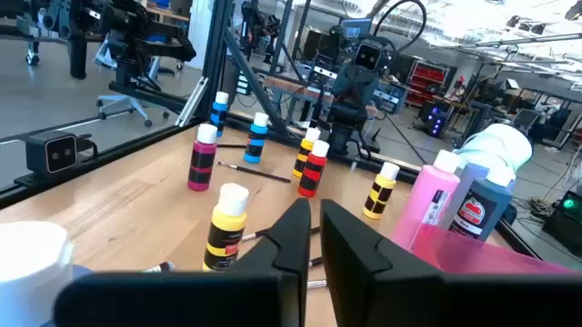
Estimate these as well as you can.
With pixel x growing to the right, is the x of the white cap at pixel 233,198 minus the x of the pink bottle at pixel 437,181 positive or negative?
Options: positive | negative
negative

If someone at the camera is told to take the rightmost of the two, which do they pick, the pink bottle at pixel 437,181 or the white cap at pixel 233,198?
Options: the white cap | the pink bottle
the pink bottle

